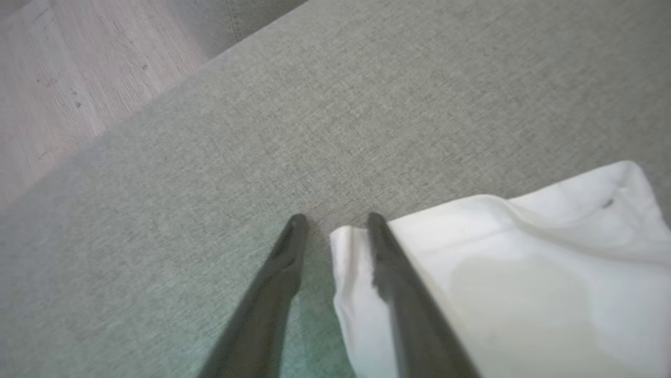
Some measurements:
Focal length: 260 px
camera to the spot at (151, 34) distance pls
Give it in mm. 521 millimeters
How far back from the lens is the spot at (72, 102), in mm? 506 millimeters
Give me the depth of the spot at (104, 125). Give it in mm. 499 millimeters
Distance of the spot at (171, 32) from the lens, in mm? 521 millimeters
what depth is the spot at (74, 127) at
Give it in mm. 500 millimeters
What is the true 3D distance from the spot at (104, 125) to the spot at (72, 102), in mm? 98 millimeters
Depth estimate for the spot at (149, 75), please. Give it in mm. 511 millimeters
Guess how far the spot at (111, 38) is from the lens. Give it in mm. 520 millimeters
